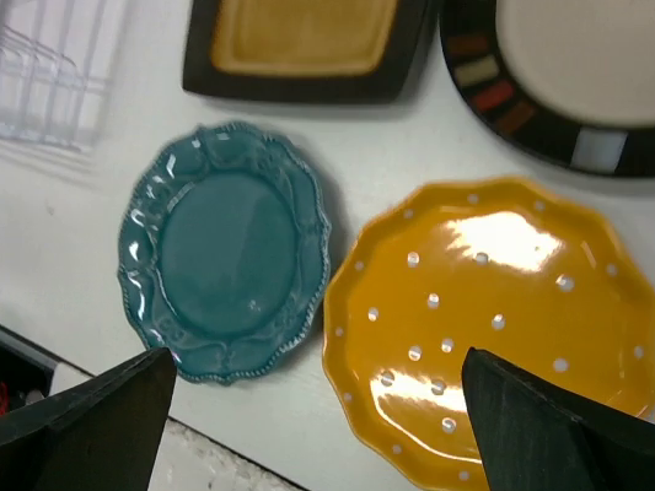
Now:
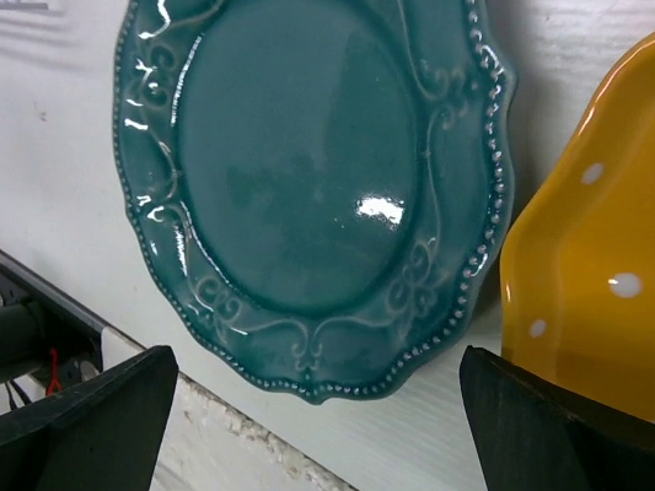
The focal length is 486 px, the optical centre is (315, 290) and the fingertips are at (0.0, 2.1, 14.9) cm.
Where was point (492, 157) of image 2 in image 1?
[322, 256]
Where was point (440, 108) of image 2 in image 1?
[304, 235]
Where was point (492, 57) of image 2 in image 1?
[324, 218]
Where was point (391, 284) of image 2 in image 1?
[276, 316]
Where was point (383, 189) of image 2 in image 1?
[275, 270]
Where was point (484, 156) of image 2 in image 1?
[319, 255]
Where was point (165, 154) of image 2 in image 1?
[152, 243]
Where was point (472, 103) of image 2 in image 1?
[316, 234]
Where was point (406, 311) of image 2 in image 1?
[282, 327]
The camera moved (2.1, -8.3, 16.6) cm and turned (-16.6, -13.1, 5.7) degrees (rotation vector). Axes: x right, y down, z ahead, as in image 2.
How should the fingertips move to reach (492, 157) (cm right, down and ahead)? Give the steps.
Match in image 1: (322, 256)
Lens distortion: small
Corrected for the turn = (322, 256) rotated by (16.6, 13.1, -5.7) degrees = (429, 97)
Parallax in x = 429 − 492 = -63 px
Pixels from centre = 429 − 315 = 114 px
Depth = (focal length × move right − pixels from centre × move ahead) / parallax = (486 × 2.1 − 114 × 16.6) / (-63) = (1020.6 − 1892.4) / (-63) = -871.8 / (-63) = 13.8 cm
Right of the camera = (x − centre x) × depth / focal length = (492 − 315) × 13.8 / 486 = 5.0 cm
Down from the camera = (y − centre y) × depth / focal length = (157 − 290) × 13.8 / 486 = -3.8 cm
Offset = (right, down, depth) − fingertips = (5.0, -3.8, 13.8) − (0.0, 2.1, 14.9) = (5.0, -5.9, -1.1) cm
Between the fingers? no
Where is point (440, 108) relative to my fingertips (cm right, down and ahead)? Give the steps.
Match in image 1: (304, 235)
Lens distortion: small
Corrected for the turn = (304, 235) rotated by (16.6, 13.1, -5.7) degrees = (407, 76)
Parallax in x = 407 − 440 = -33 px
Pixels from centre = 407 − 315 = 92 px
Depth = (focal length × move right − pixels from centre × move ahead) / parallax = (486 × 2.1 − 92 × 16.6) / (-33) = (1020.6 − 1527.2) / (-33) = -506.6 / (-33) = 15.4 cm
Right of the camera = (x − centre x) × depth / focal length = (440 − 315) × 15.4 / 486 = 4.0 cm
Down from the camera = (y − centre y) × depth / focal length = (108 − 290) × 15.4 / 486 = -5.8 cm
Offset = (right, down, depth) − fingertips = (4.0, -5.8, 15.4) − (0.0, 2.1, 14.9) = (4.0, -7.9, 0.5) cm
Between the fingers? no
